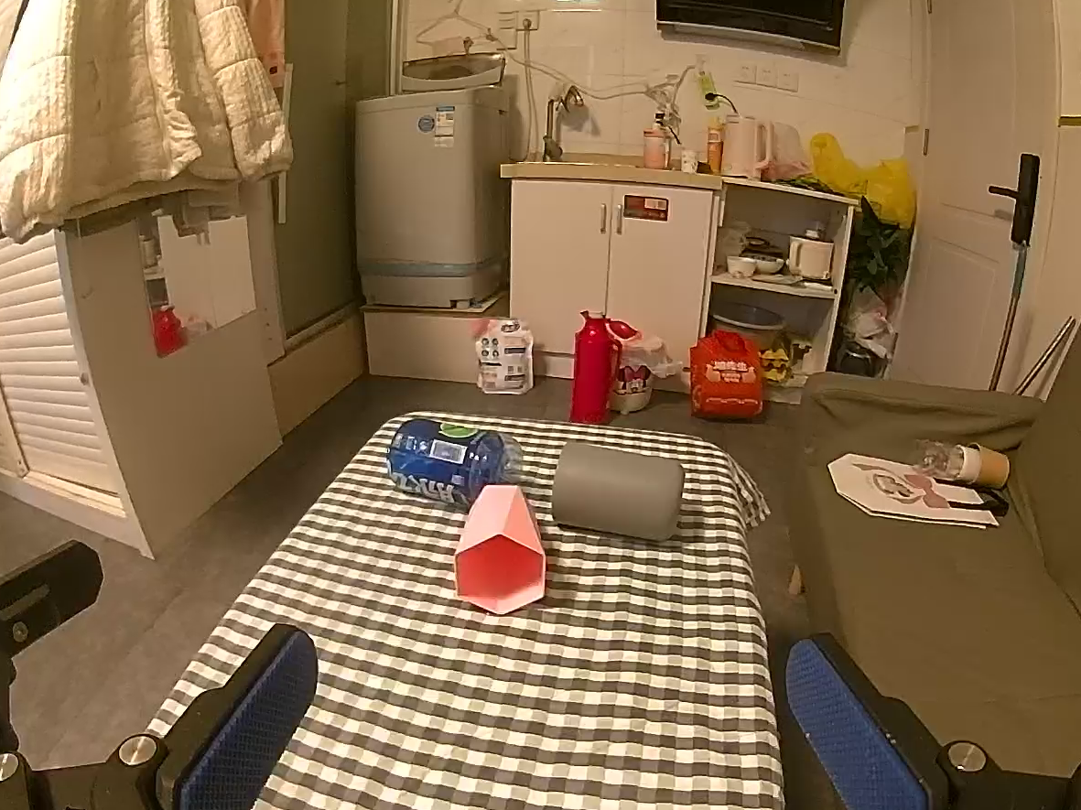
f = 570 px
Q: Width of the grey cylinder please.
A: 0.07 metres
Q: dist the washing machine at (430,153) to the red flask at (599,351)?
A: 0.90 metres
Q: How long is it, the grey cylinder?
A: 0.10 metres
Q: How far does the red flask at (599,351) lie from the point of view of this shot?
A: 1.65 metres
Q: How far away does the washing machine sit from the point where this was shot?
A: 1.65 metres
